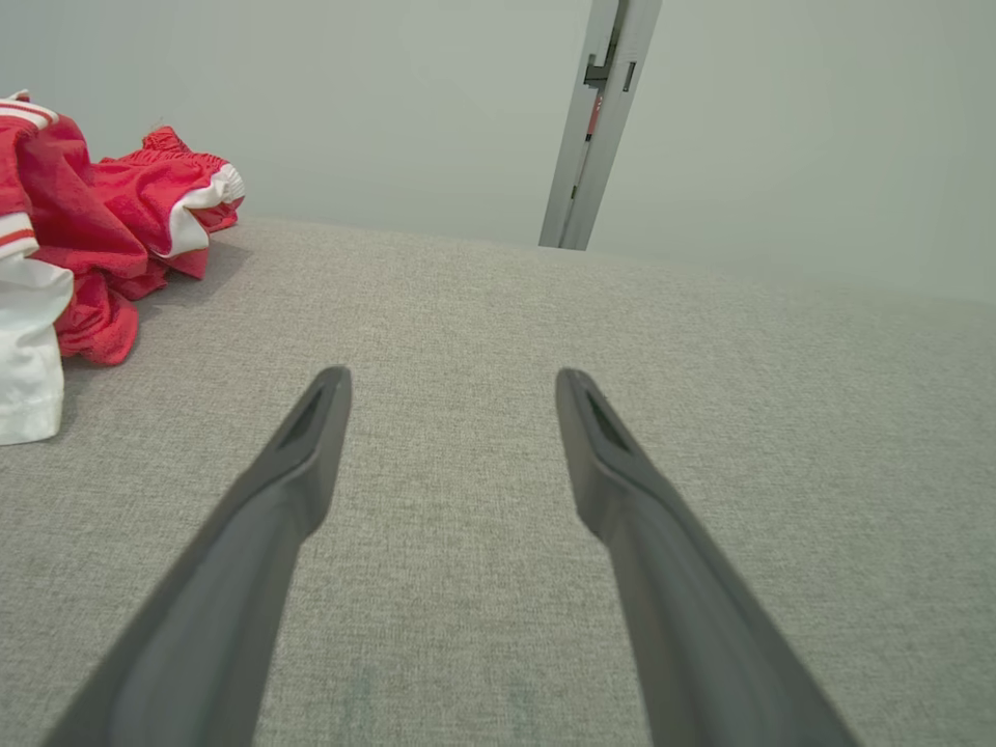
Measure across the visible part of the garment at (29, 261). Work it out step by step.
True size ≈ 15.0 cm
Endpoints: (18, 442), (40, 107)
Size in pixels = √((40 − 18)² + (442 − 107)²) = 336 px
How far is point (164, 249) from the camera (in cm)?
27.8
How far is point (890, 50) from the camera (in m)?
0.613
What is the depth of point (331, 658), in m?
0.162
